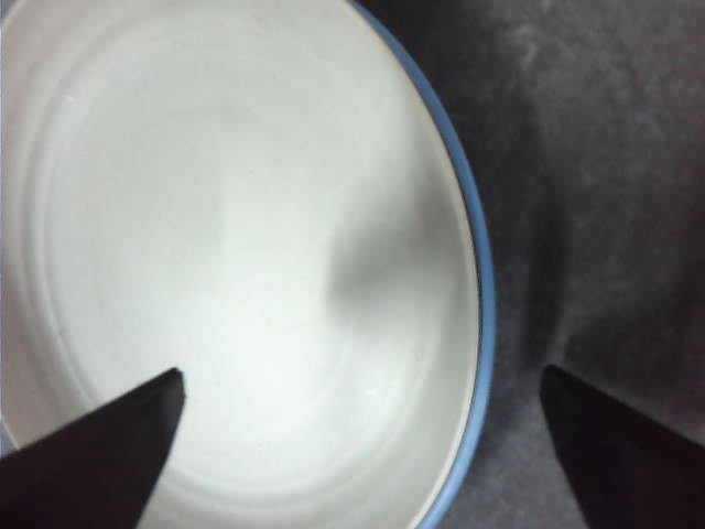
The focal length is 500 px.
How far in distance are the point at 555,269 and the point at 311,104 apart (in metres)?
0.09

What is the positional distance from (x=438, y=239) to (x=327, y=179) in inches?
1.62

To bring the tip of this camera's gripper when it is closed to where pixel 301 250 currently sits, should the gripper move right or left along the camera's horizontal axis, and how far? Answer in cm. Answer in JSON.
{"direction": "left", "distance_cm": 2.1}

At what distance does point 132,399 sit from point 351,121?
9.4cm

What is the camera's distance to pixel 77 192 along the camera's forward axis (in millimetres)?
200

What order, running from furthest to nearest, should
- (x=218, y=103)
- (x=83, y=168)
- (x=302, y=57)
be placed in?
(x=83, y=168), (x=218, y=103), (x=302, y=57)

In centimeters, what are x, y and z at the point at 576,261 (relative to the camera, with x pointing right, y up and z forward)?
(5.6, 0.0, 13.1)

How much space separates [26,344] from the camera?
0.21 m

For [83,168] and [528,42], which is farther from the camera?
[83,168]

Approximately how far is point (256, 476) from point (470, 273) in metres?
0.12

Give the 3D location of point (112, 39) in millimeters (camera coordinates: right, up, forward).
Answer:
(-85, 77, 171)

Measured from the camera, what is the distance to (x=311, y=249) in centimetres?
16.4

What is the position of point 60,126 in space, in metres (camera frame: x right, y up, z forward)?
(-0.116, 0.053, 0.192)

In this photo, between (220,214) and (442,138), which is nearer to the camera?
(442,138)

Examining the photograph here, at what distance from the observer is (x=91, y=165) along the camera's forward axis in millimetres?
196

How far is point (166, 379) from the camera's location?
115mm

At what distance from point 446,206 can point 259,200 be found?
67mm

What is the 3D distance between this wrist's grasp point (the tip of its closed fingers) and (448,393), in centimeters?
3.3

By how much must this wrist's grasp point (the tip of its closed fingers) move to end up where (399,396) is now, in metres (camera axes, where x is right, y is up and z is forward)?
(0.011, -0.011, 0.029)

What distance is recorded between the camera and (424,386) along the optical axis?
0.484ft

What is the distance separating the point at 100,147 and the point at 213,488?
0.455ft

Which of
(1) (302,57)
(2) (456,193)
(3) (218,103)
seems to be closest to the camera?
(2) (456,193)

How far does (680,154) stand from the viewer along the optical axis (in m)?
0.12

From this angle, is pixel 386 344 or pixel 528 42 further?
pixel 386 344

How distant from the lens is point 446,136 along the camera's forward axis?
0.12 meters

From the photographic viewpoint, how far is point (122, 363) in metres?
0.20

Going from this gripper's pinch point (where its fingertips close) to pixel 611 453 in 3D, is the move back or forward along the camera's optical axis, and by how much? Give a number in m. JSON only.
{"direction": "back", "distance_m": 0.031}
